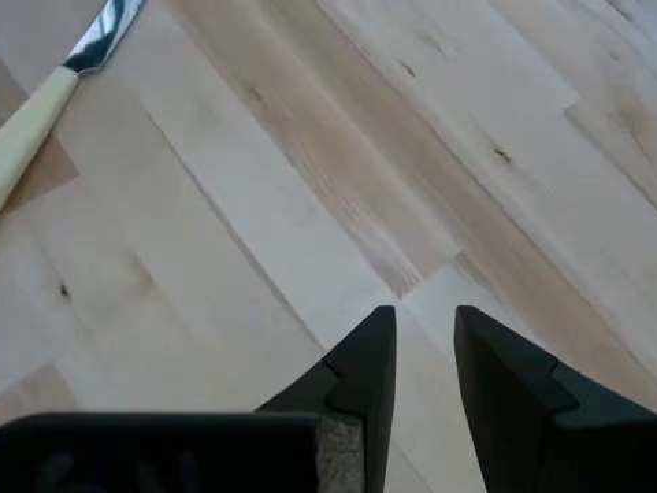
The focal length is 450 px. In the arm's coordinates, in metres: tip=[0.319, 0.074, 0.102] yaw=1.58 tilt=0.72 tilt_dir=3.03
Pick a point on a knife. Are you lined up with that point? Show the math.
Knife: pixel (18, 143)
Spot straight below the gripper: (386, 365)
Offset right in the picture ≈ -0.182 m
Offset up in the picture ≈ 0.102 m
Picture right, in the arm's axes = (cos(yaw), sin(yaw)) = (cos(1.58), sin(1.58)) = (-0.009, 1.000)
Picture up, in the arm's axes = (-sin(yaw), cos(yaw)) = (-1.000, -0.009)
Move = offset right × picture right + offset up × picture up = -0.182 × (-0.009, 1.000) + 0.102 × (-1.000, -0.009) = (-0.100, -0.183) m
Goal = tip + move = (0.319, 0.074) + (-0.100, -0.183) = (0.219, -0.109) m
Distance to move = √((-0.100)² + (-0.183)²) = 0.209 m
Lined up (within 0.02 m)? 0.209 ≥ 0.02, so no
